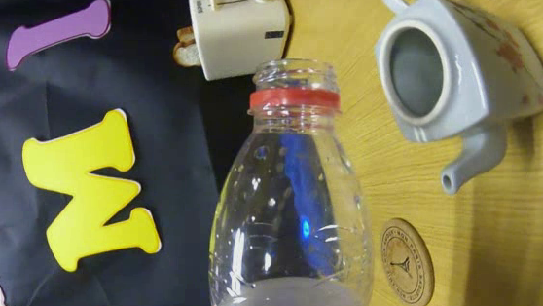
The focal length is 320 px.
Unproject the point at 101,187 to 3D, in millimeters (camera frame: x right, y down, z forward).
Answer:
(-363, 63, 594)

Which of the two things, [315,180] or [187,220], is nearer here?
[315,180]

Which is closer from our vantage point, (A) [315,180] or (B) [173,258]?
(A) [315,180]

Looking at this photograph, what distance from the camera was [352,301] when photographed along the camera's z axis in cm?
8.4

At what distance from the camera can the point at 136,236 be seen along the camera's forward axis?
58.2cm

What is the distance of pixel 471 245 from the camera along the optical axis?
17.5 cm

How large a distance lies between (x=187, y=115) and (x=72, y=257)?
448mm

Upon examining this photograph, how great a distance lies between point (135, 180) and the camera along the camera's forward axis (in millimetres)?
601

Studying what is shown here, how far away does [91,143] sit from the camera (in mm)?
612

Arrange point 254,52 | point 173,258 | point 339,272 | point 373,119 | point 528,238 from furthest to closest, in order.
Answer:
point 173,258, point 254,52, point 373,119, point 528,238, point 339,272

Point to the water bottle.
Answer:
[291, 258]

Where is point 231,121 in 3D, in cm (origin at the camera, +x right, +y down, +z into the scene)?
(-8.1, -7.5, 63.0)

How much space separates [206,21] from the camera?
1.337 ft

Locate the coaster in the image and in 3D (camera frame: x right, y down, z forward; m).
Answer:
(408,263), at (0.137, 0.119, 0.269)

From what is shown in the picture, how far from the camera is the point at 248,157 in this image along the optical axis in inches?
3.85

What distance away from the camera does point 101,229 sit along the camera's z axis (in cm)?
58.2

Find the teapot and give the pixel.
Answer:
(450, 83)

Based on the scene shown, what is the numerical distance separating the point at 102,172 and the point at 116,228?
14.0 centimetres

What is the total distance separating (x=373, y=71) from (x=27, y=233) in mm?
818
